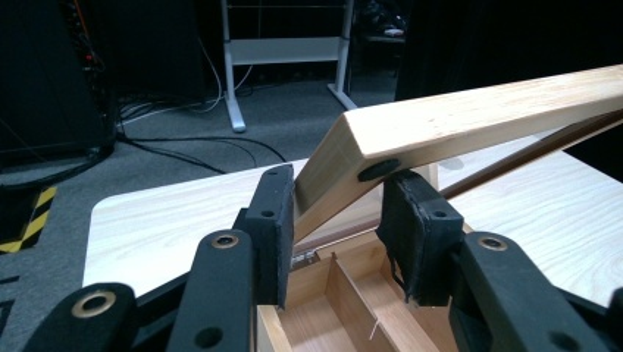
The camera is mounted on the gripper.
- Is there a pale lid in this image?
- yep
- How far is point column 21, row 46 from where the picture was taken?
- 114.3 cm
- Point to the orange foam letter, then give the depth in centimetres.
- orange foam letter not visible
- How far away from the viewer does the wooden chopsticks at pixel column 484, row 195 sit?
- not in frame
